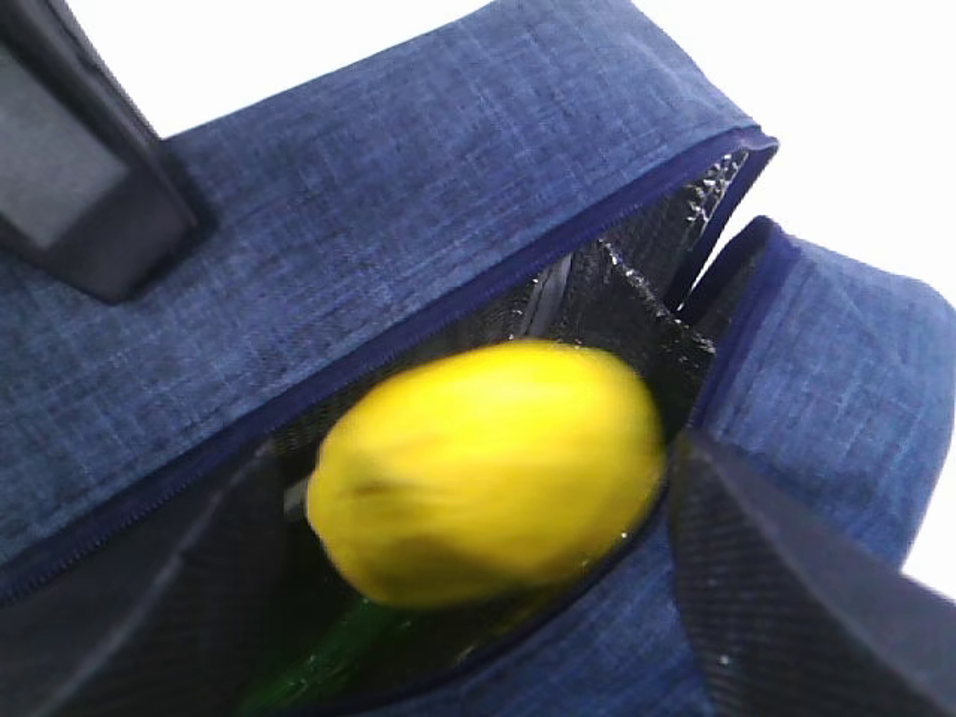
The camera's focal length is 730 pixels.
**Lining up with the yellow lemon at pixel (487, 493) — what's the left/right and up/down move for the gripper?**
Right: 2 mm; down: 1 mm.

